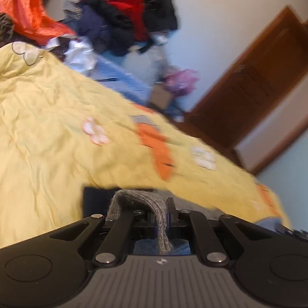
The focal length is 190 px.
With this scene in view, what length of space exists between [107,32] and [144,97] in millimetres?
835

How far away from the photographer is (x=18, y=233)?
0.533ft

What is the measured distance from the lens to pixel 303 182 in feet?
3.31

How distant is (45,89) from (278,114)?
2.65m

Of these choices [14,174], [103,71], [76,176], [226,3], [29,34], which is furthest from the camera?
[226,3]

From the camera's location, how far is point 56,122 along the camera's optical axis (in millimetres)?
292

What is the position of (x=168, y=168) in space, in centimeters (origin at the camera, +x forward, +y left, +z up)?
(41.0, -3.1, -3.1)

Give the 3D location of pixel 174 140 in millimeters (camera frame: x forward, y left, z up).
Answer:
(511, -55, 38)

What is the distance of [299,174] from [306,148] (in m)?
0.20

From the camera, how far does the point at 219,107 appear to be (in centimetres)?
222.0

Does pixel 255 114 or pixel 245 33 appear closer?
pixel 245 33

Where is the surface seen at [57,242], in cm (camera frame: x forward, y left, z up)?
(6.3, 3.9, -3.6)

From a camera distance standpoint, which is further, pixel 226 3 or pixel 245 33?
pixel 245 33

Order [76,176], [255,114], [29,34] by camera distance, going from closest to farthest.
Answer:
[76,176] → [29,34] → [255,114]

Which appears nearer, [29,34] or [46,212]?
[46,212]

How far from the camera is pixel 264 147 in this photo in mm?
2149

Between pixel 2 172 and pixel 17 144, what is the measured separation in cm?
5.4

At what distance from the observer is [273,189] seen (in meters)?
1.22

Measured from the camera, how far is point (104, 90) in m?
0.47

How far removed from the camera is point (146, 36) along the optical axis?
54.29 inches

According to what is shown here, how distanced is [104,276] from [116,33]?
1393 mm

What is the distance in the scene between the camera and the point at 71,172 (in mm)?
260

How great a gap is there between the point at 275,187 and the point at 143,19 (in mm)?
1662
